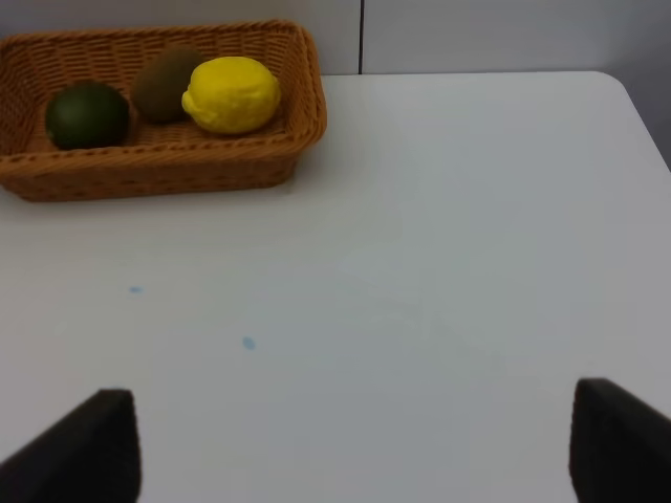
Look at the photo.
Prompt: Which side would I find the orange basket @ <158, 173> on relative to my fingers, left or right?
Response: Left, as far as I can tell.

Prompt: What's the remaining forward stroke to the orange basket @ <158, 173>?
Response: I'd say 39.7 centimeters.

